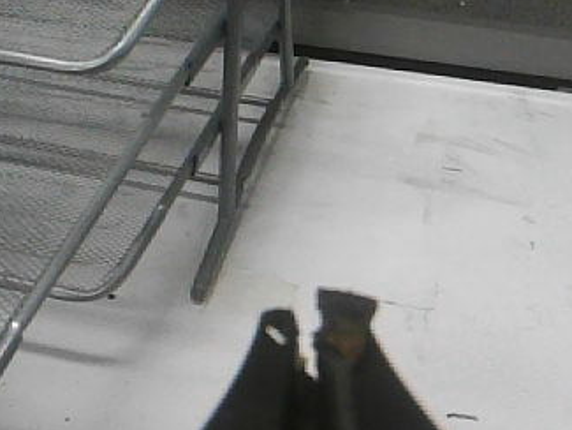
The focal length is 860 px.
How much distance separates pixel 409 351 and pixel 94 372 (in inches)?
6.46

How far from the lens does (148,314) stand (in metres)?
0.483

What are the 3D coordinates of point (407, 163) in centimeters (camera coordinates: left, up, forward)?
(-8.5, 3.6, 60.7)

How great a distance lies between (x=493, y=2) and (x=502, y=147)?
11.6 cm

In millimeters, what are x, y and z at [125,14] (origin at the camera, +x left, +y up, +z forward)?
(77, 96, 413)

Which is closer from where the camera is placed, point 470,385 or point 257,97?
point 470,385

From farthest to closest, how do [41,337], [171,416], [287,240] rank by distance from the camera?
[287,240]
[41,337]
[171,416]

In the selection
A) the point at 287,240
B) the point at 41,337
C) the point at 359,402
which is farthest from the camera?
the point at 287,240

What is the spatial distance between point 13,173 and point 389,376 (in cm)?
51.1

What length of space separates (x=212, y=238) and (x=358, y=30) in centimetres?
26.7

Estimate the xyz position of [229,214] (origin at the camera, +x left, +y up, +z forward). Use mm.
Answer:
(34, 1, 524)

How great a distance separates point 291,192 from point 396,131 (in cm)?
11.1

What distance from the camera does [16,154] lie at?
585 millimetres

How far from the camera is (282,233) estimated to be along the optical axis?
0.542 metres

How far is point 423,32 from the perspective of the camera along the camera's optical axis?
690mm

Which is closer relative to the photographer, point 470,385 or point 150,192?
point 470,385

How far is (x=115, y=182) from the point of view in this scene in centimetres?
37.4

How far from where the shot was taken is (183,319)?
0.482 metres

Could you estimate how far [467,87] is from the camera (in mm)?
693

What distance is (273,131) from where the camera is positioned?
63.1 centimetres

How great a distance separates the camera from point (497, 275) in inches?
20.49

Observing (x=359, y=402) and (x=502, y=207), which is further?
(x=502, y=207)

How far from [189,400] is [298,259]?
119mm
